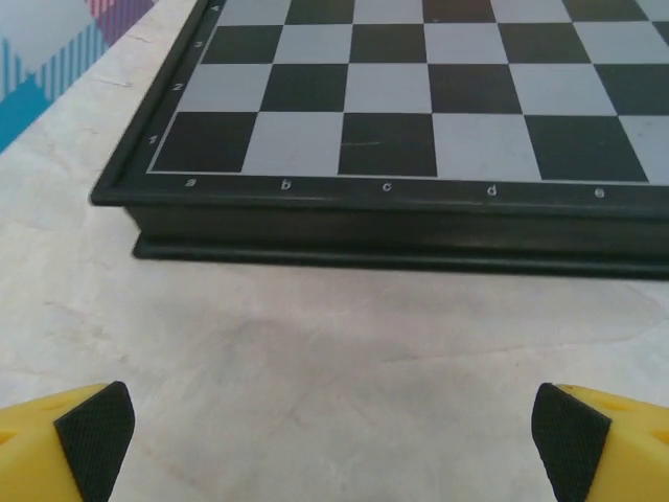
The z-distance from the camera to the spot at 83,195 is 9 inches.
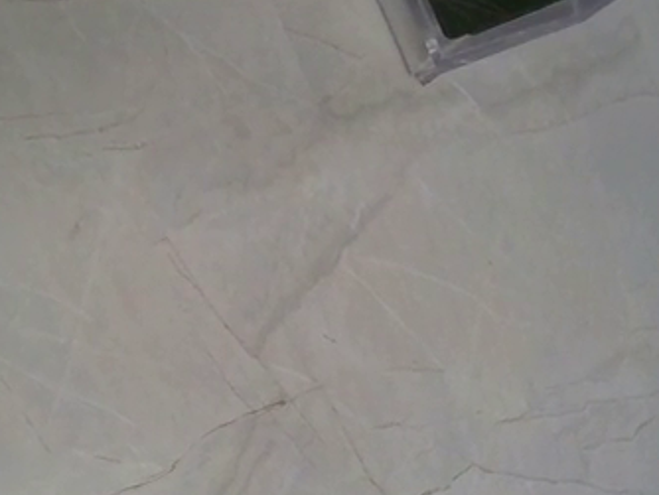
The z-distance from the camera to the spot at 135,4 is 7 inches.
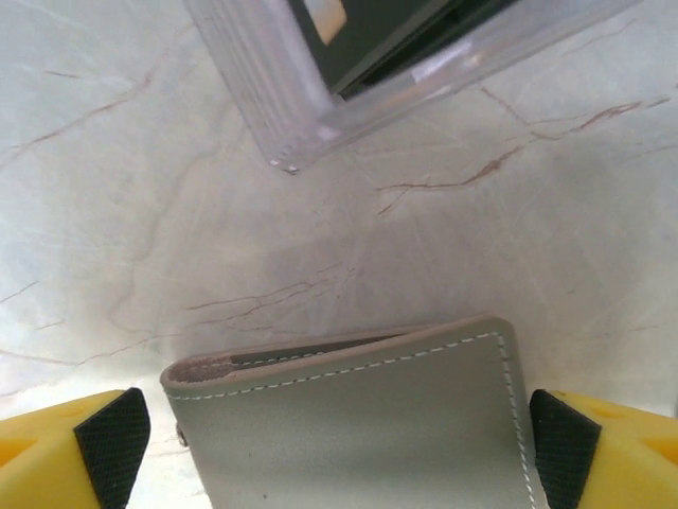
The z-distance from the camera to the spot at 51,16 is 3 inches.
